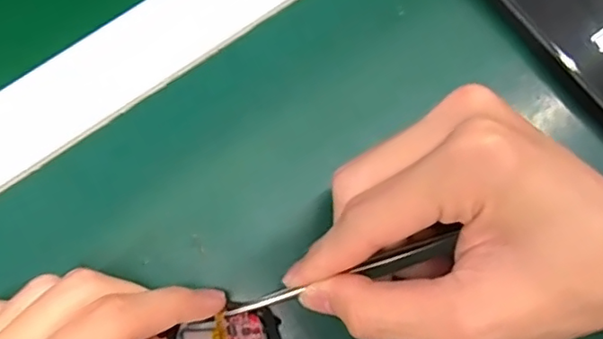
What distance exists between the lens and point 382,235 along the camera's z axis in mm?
200

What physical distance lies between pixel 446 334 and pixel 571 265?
46 mm

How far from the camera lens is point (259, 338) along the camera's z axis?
0.777 ft

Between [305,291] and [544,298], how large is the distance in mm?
86

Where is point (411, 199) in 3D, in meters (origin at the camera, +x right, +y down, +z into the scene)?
(0.036, 0.010, 0.193)

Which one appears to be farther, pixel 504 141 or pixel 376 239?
pixel 376 239

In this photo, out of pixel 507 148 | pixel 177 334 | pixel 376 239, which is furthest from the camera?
pixel 177 334

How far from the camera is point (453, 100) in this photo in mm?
202

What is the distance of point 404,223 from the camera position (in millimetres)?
195

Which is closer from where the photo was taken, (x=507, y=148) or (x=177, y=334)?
(x=507, y=148)

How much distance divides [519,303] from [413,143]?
63 millimetres

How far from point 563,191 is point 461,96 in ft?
0.149

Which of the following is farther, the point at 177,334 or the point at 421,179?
the point at 177,334

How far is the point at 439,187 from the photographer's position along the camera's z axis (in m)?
0.187

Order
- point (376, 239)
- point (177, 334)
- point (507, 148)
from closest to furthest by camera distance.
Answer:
1. point (507, 148)
2. point (376, 239)
3. point (177, 334)

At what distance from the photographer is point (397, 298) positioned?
7.91 inches

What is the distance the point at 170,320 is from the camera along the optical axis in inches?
8.34

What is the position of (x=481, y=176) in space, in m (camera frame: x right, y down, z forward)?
(0.056, 0.002, 0.181)

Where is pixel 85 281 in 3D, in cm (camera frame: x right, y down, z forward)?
(-8.0, 4.2, 21.4)

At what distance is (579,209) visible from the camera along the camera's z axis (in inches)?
7.37

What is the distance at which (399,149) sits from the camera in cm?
20.8

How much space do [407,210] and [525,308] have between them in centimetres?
4.9

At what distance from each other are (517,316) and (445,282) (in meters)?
0.025
